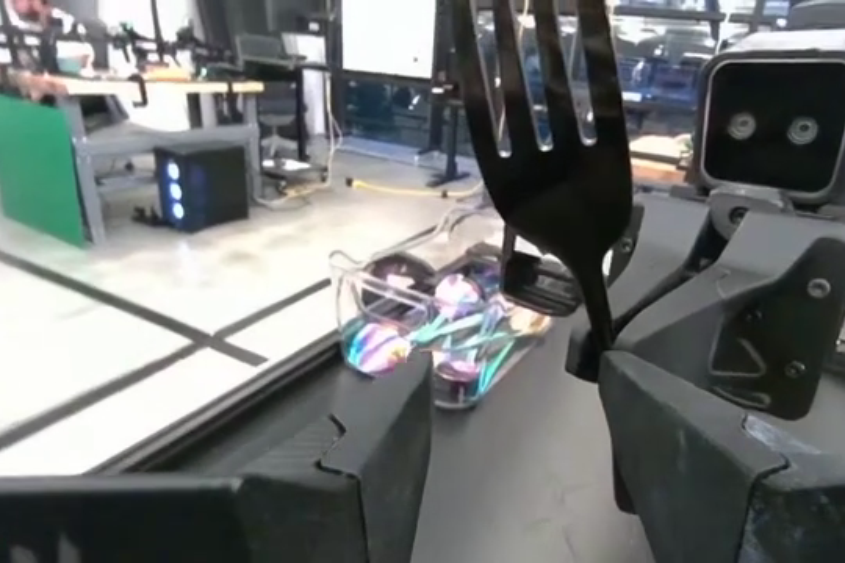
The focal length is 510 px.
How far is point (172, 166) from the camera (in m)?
2.812
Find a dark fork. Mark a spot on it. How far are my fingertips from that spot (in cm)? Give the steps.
Where the fingertips would meet: at (521, 375), depth ≈ 11.0 cm
Dark fork: at (560, 185), depth ≈ 10.7 cm
Ahead = object depth - fingertip depth = 10.7 - 11.0 = -0.3 cm
Right of the fingertips ≈ 0.8 cm
Down from the fingertips ≈ -4.0 cm
Total distance = √(ahead² + right² + down²) = √((-0.3)² + 0.8² + (-4.0)²) = 4.1 cm
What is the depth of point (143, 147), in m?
2.780
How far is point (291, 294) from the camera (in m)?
2.377
